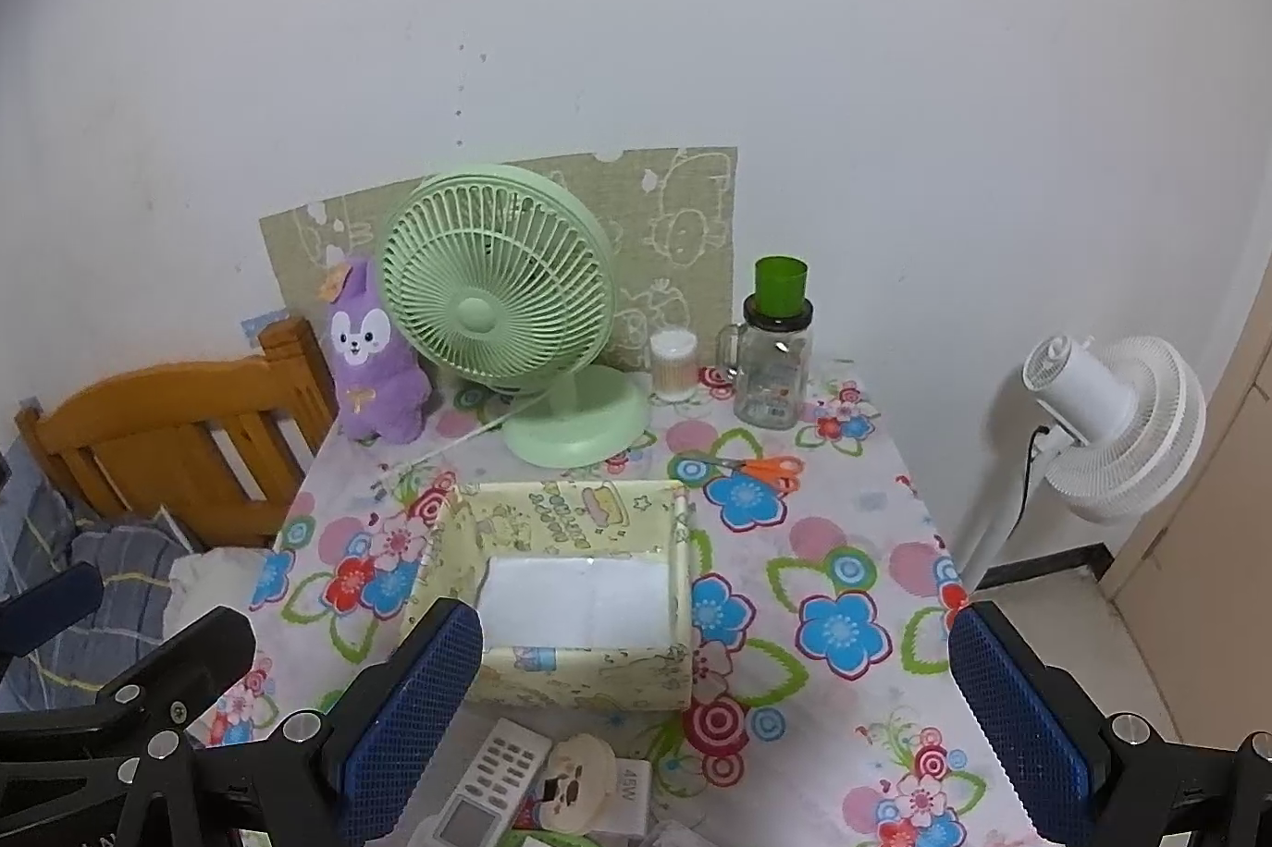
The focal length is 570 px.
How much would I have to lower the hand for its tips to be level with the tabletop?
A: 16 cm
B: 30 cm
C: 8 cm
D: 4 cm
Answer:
B
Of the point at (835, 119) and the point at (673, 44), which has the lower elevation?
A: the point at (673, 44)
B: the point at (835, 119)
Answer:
B
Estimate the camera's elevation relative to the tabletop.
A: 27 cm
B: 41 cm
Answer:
B
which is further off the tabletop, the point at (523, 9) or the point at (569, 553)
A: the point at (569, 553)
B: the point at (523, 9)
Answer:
B
